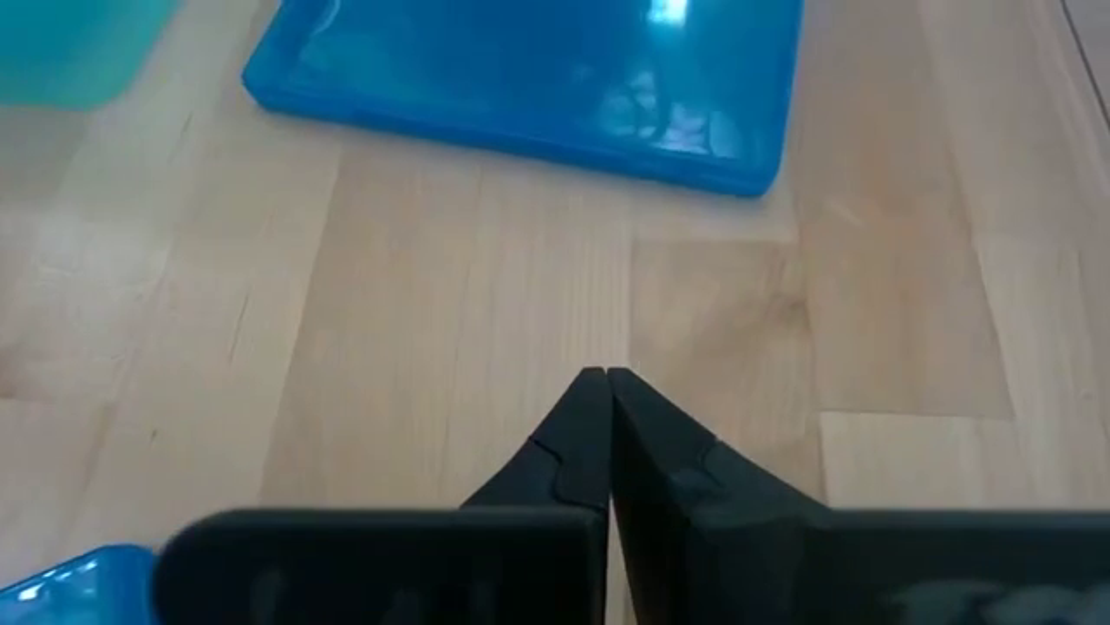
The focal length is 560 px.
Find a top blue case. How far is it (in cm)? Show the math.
Location: (633, 87)
Endpoints: (255, 98), (788, 98)
Apparent size = 788 - 255 = 533 px
Actual size ≈ 17.2 cm
Distance from the camera = focal length × actual size / apparent size = 560 × 17.2 / 533 = 18.1 cm
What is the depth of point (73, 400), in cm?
15.2
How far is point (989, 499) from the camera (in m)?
0.129
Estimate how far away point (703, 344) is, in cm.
14.8
